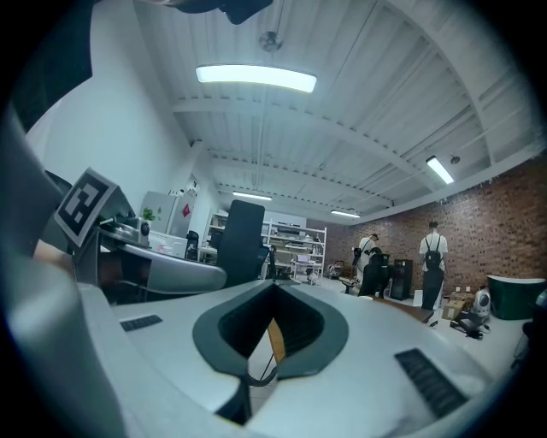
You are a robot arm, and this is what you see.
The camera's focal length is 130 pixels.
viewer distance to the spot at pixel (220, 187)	3.82 m.
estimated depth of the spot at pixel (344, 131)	1.53 m.
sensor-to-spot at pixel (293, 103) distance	1.34 m.
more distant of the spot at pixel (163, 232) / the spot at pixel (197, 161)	The spot at pixel (197, 161).
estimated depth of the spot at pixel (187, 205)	1.52 m.
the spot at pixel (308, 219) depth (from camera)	4.34 m.
